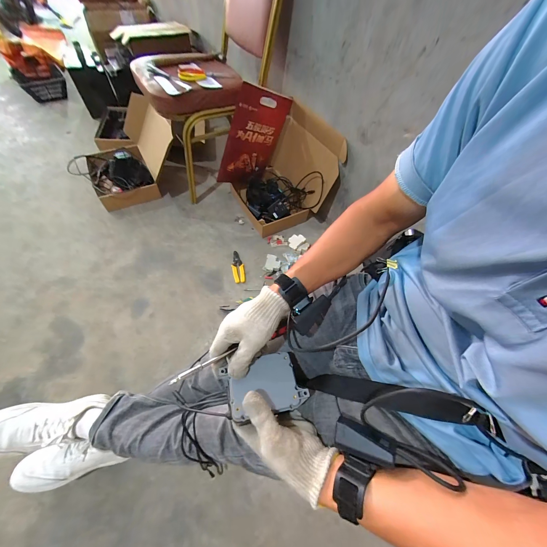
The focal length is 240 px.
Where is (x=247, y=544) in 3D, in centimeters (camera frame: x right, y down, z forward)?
(-6.6, 68.9, 59.8)

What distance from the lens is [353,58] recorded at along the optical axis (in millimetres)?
703

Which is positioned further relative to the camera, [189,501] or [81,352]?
[81,352]

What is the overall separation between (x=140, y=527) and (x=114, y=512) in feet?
0.251

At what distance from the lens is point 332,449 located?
317 mm

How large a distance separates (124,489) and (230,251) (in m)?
0.856

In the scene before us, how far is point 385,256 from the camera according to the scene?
0.464 meters

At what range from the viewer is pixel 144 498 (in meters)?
0.623

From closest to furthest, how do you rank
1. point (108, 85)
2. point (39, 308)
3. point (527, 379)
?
1. point (527, 379)
2. point (39, 308)
3. point (108, 85)

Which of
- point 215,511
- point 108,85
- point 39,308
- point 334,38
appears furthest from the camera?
point 108,85

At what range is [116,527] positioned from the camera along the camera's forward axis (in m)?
0.593

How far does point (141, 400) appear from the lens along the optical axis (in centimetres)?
55.3

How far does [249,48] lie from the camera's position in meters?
1.071

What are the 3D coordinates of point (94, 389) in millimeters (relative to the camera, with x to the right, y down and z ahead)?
(-556, 361, 730)

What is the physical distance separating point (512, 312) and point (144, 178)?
60.39 inches

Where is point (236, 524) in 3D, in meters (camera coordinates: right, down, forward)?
(-0.096, 0.656, 0.615)

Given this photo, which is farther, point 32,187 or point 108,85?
point 108,85

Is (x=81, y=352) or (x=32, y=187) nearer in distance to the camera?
(x=81, y=352)

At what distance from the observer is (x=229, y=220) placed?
48.44 inches

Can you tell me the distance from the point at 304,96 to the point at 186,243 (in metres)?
0.824

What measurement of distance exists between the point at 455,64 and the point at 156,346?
3.712ft

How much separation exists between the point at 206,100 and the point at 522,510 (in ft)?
4.233

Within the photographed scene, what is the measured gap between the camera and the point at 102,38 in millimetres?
1829
